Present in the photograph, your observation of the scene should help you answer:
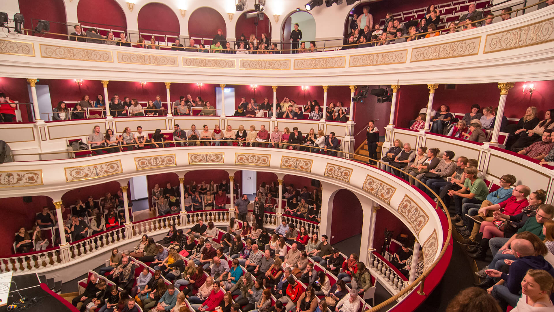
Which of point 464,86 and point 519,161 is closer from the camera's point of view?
point 519,161

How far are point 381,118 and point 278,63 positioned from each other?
5.16 m

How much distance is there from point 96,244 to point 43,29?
7.50 meters

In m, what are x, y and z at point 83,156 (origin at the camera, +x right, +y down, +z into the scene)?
(-6.50, 0.00, 9.60)

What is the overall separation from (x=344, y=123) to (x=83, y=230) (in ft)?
34.6

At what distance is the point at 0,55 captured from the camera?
9070 millimetres

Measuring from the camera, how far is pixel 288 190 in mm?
14281

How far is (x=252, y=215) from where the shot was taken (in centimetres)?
1254

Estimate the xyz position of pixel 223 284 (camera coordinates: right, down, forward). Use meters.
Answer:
(-1.43, 3.43, 7.66)

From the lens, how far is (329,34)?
13383 mm

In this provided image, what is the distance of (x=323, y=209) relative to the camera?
11.2m

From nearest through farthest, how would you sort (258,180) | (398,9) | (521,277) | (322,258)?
(521,277) < (322,258) < (398,9) < (258,180)

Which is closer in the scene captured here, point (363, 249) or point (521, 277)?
point (521, 277)

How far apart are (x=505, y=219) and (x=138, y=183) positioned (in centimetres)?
1529

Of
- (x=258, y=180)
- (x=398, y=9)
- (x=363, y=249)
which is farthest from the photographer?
(x=258, y=180)

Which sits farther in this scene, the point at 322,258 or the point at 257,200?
the point at 257,200

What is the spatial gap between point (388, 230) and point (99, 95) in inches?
500

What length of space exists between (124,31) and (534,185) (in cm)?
1554

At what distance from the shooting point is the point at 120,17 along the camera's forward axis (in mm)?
13195

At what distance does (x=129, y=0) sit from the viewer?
12984 mm

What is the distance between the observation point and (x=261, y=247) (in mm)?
9844

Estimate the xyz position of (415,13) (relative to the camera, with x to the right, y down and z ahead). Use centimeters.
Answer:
(586, -601, 1204)

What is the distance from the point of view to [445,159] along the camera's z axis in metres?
6.41
